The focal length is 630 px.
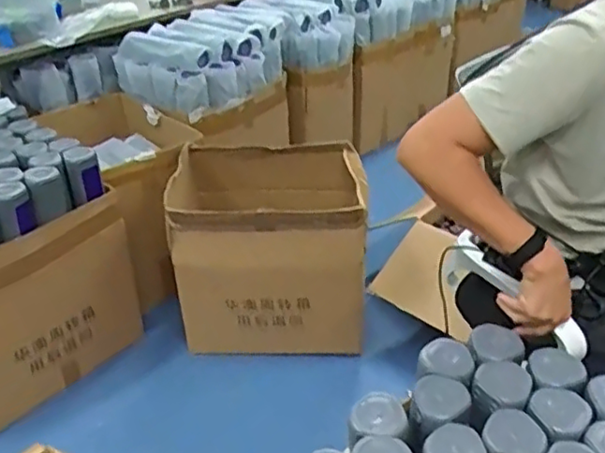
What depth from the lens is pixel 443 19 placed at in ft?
8.851

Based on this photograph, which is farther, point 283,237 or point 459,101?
point 283,237

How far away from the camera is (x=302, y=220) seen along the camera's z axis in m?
1.462

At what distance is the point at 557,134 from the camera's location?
91.5 centimetres

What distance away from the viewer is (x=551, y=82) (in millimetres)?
847

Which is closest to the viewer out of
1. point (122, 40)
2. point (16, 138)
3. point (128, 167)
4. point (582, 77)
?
point (582, 77)

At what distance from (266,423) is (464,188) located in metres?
1.062

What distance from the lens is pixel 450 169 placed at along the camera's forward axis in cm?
90.9

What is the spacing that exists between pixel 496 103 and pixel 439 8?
77.46 inches

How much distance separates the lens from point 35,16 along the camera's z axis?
1821 millimetres

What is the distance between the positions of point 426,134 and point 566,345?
15.38 inches

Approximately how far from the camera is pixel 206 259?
1527mm

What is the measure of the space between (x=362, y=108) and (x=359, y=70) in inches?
7.67

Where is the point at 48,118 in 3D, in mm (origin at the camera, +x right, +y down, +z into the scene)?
(-722, -307, 1786)

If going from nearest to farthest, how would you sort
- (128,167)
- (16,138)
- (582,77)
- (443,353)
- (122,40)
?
(582,77)
(443,353)
(16,138)
(128,167)
(122,40)

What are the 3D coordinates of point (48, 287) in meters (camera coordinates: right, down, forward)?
(-0.588, 0.142, 1.453)

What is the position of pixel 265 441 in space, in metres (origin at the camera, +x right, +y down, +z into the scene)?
(-0.102, 0.594, 1.737)

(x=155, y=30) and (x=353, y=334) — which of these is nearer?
(x=353, y=334)

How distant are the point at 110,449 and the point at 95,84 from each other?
1.199m

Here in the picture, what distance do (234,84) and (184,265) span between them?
70.9cm

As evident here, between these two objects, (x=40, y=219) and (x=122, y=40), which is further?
(x=122, y=40)

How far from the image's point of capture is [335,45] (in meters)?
2.315

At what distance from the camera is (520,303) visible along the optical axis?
3.067 ft
